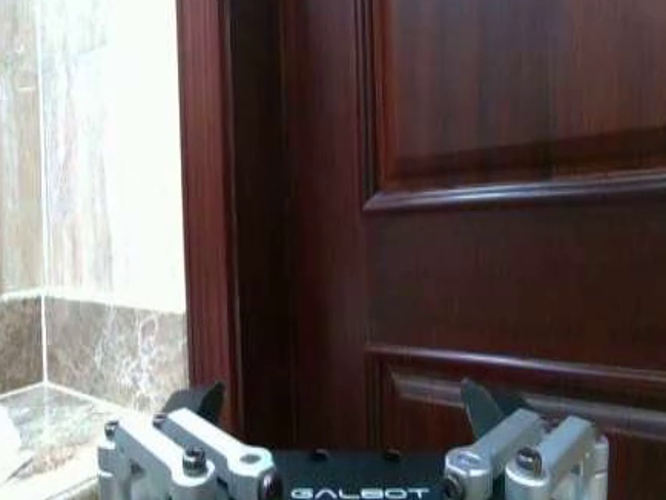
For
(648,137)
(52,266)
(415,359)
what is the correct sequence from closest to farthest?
(648,137) → (415,359) → (52,266)

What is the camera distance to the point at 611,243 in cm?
46.2

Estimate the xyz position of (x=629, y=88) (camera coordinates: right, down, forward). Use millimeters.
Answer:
(266, -109, 449)

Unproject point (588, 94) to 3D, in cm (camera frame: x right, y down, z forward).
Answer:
(23.9, -10.9, 46.8)

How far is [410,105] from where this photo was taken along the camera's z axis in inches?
22.27

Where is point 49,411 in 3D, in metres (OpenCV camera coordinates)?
(-0.400, 0.171, 0.703)

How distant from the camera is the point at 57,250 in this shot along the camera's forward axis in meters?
0.79

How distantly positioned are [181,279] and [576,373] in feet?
1.47

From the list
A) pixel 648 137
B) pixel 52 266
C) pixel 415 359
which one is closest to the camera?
pixel 648 137

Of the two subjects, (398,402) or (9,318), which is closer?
(398,402)

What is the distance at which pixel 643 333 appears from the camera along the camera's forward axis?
1.482ft

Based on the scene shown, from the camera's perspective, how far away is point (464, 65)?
1.740 ft

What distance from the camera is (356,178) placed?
1.990ft

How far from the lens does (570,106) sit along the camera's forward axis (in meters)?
0.48

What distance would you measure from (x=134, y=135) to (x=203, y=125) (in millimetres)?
121

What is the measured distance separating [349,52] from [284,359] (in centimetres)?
30.3

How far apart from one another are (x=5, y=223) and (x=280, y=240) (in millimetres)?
483

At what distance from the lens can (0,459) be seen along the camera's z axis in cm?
54.0

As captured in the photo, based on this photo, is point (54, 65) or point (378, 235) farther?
point (54, 65)

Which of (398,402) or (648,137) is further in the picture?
(398,402)

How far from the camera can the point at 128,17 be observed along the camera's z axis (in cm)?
66.9

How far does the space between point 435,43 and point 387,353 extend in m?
0.27

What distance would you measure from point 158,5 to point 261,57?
143 millimetres
